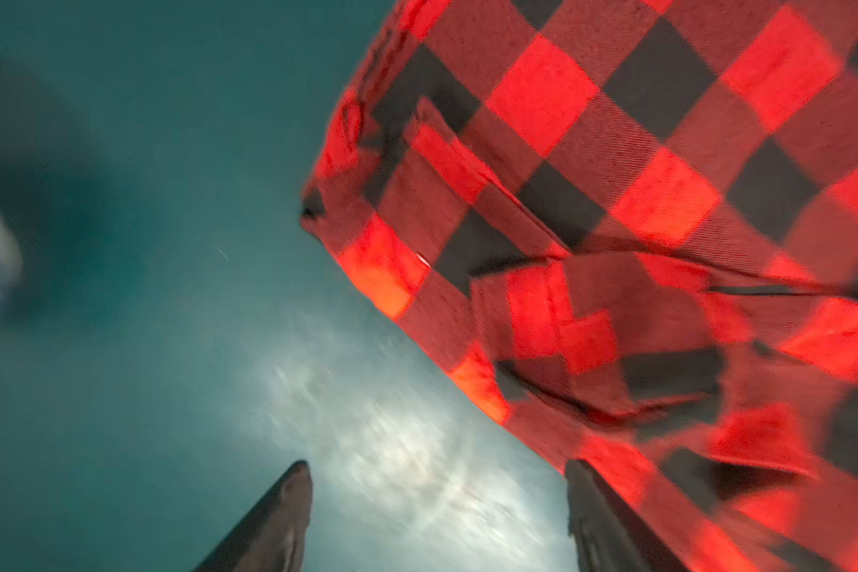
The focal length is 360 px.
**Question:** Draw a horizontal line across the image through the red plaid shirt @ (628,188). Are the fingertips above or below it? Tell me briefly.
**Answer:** The fingertips appear below the red plaid shirt @ (628,188) in the image.

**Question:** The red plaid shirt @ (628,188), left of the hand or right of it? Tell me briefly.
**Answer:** The red plaid shirt lies to the gripper's right.

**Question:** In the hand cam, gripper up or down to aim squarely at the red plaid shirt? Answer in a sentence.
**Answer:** Judging by the wrist camera, the tool tip reaches alignment with the red plaid shirt by moving up.

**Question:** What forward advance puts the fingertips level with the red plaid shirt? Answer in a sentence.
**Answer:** Counting only the direction the gripper points, the red plaid shirt is ahead of the jaw tips by 4.7 inches.

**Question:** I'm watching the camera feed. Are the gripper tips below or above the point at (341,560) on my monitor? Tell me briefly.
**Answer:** The gripper tips appear above the point at (341,560) in the camera image.

